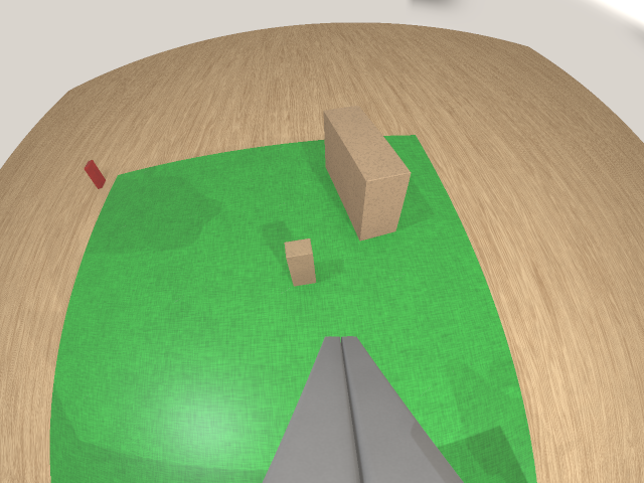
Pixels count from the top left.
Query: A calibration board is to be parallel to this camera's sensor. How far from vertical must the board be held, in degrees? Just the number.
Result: 55
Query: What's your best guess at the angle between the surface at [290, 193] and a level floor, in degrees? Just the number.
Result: 0
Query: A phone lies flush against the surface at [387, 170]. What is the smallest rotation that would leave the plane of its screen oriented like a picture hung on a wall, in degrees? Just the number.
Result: 89
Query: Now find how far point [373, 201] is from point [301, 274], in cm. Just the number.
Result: 14
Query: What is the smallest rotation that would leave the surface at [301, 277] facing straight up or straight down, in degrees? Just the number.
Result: 90
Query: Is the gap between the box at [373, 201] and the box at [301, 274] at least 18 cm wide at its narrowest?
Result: No
